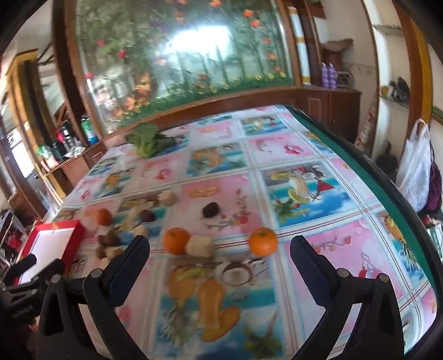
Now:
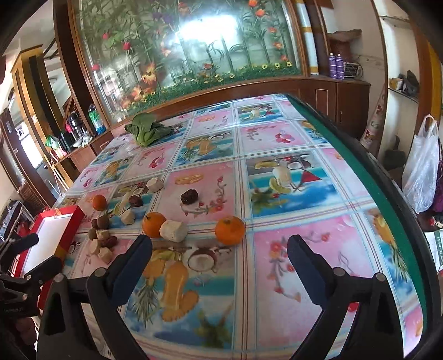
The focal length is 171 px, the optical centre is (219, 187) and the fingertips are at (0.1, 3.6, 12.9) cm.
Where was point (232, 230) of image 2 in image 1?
[267, 241]
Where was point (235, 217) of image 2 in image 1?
[267, 228]
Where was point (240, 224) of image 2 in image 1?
[272, 235]
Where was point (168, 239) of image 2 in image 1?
[196, 255]
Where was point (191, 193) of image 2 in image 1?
[212, 206]
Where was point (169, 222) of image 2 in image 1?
[196, 237]
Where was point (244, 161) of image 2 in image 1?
[259, 172]
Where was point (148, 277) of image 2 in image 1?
[177, 297]
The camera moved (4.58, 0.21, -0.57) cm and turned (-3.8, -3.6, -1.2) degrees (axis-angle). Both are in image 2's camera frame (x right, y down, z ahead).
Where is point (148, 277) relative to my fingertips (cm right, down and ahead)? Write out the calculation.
Match in image 1: (177, 297)
Lens distortion: too large to triangulate
Depth ≈ 16.8 cm
Right of the camera ≈ -8.4 cm
Down from the camera ≈ 10.6 cm
From the fingertips = (right, down, depth) − fingertips = (-8.4, 10.6, 16.8) − (0.1, 3.6, 12.9) = (-8.5, 7.0, 3.9) cm
Between the fingers? no
